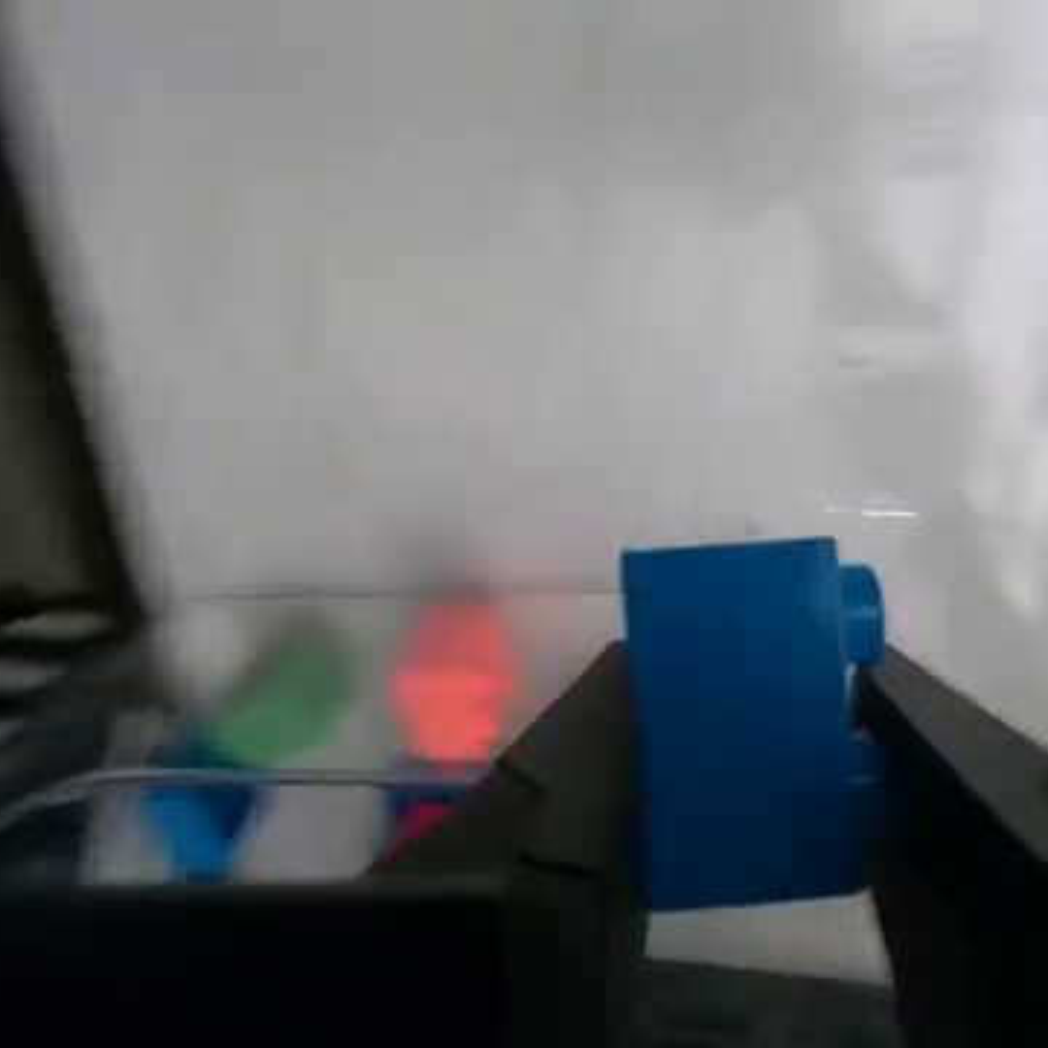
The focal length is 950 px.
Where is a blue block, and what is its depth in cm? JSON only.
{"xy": [752, 615], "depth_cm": 8.1}
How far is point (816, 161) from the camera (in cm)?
21.7
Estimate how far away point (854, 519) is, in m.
0.26
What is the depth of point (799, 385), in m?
0.24
